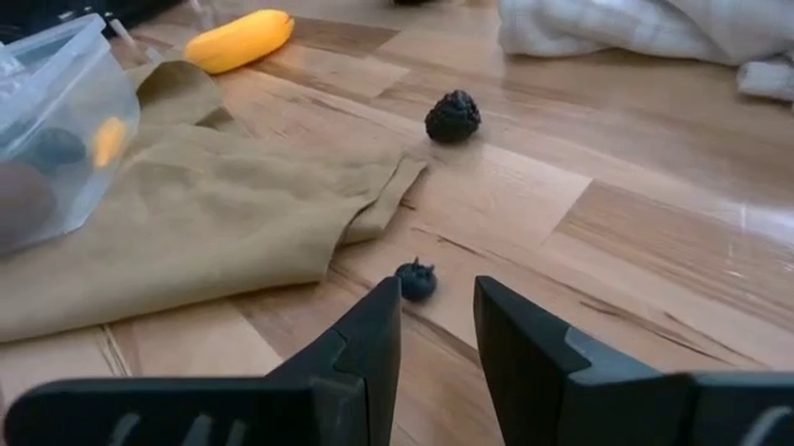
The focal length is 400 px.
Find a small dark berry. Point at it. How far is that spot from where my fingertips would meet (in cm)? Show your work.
Where the fingertips would meet: at (444, 292), depth ≈ 10.9 cm
Small dark berry: at (416, 279), depth ≈ 14.2 cm
Ahead = object depth - fingertip depth = 14.2 - 10.9 = 3.3 cm
Right of the fingertips ≈ -0.7 cm
Down from the fingertips ≈ 0.1 cm
Total distance = sqrt(ahead^2 + right^2 + down^2) = sqrt(3.3^2 + (-0.7)^2 + 0.1^2) = 3.4 cm
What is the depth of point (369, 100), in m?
0.25
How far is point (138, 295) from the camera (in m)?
0.17
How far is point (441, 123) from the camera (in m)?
0.20
